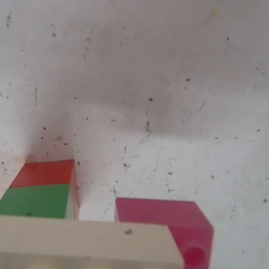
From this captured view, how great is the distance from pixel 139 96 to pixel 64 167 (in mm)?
59

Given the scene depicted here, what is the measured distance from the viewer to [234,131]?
19.3 centimetres

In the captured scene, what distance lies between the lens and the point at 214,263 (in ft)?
0.689

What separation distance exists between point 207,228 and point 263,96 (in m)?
0.099

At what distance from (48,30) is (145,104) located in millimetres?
70

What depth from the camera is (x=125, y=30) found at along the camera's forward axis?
6.78 inches

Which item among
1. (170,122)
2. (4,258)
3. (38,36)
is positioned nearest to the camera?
(4,258)

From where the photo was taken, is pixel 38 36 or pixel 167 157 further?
pixel 167 157

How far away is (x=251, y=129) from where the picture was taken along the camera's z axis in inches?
7.66

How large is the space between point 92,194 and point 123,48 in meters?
0.086

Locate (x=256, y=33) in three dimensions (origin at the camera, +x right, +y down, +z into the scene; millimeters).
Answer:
(65, -53, 183)

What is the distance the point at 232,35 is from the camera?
0.596 ft

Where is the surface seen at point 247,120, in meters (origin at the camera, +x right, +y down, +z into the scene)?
(0.063, -0.008, 0.193)

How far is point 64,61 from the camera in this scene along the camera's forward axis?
17.1 cm

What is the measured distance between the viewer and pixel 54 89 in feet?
0.568

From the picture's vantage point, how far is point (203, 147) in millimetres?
193

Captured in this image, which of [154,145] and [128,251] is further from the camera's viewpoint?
[154,145]
